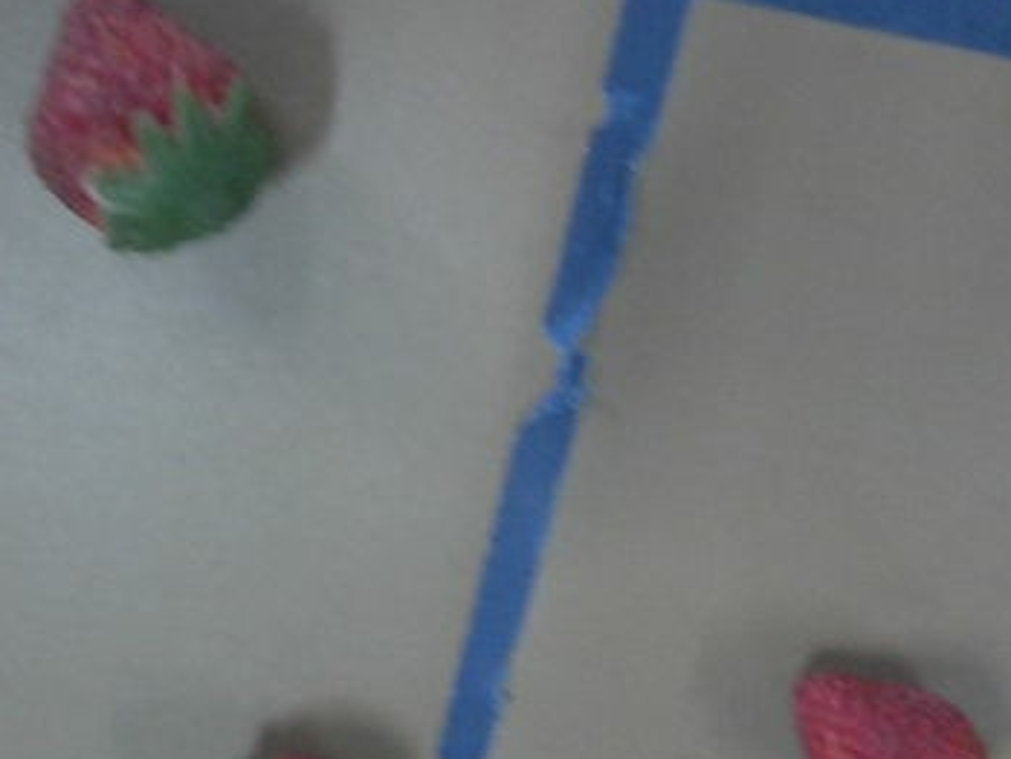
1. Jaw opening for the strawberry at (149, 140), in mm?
33 mm.
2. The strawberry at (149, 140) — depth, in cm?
17.8 cm.
